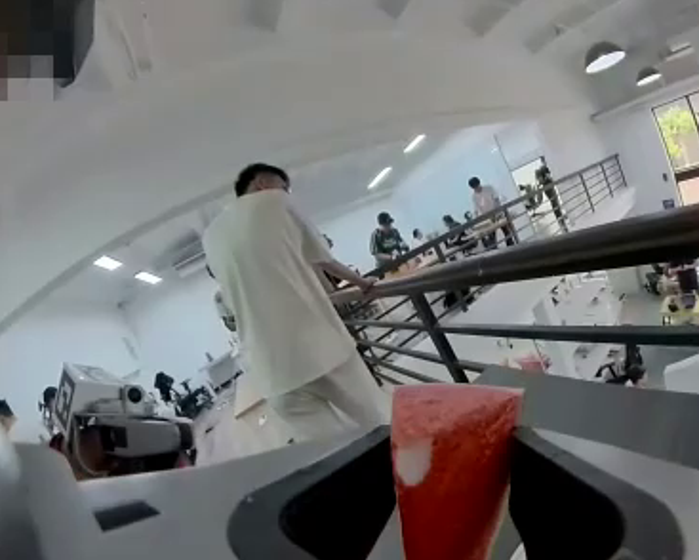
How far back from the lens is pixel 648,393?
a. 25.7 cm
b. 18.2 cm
a.

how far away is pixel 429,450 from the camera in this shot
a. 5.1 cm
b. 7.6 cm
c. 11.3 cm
b.

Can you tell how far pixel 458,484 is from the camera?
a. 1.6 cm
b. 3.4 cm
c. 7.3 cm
c.

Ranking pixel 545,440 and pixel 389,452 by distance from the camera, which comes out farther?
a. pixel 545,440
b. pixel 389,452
b.

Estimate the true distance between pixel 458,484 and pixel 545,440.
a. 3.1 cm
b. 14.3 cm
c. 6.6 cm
a.

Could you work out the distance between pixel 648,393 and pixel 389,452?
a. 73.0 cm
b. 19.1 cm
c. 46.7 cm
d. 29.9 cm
c.

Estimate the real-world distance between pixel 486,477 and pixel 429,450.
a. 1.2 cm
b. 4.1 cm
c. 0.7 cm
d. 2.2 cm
d.

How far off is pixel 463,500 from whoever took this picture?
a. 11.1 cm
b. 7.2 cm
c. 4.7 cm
b.

